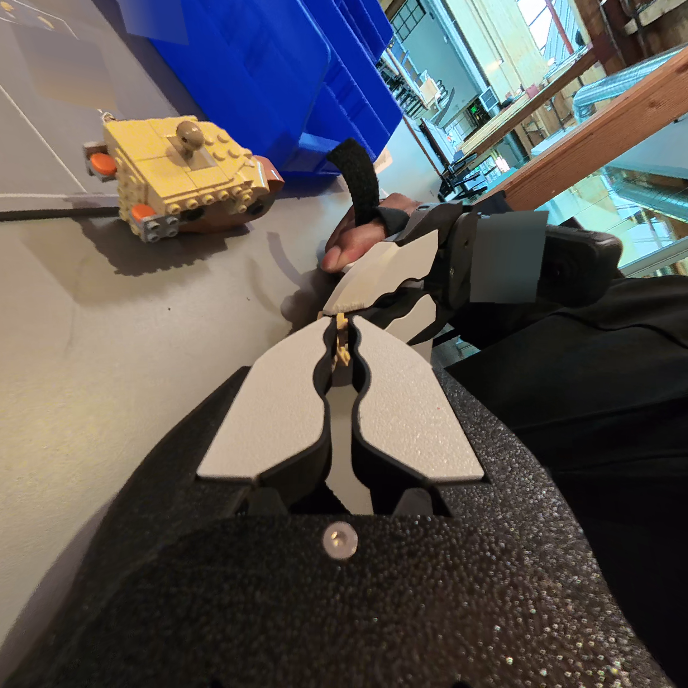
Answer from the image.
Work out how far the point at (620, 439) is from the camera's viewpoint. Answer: Roughly 8.0 inches.
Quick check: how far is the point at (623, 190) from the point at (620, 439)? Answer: Roughly 221.4 inches.
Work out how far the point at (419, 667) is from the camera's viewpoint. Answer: Roughly 1.5 inches.
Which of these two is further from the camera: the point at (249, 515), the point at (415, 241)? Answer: The point at (415, 241).
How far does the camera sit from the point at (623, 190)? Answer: Roughly 154.8 inches.
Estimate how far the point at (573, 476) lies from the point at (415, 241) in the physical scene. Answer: Roughly 7.7 inches.
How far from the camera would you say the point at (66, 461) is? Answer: Roughly 3.7 inches.
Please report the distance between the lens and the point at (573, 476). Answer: Roughly 7.9 inches.
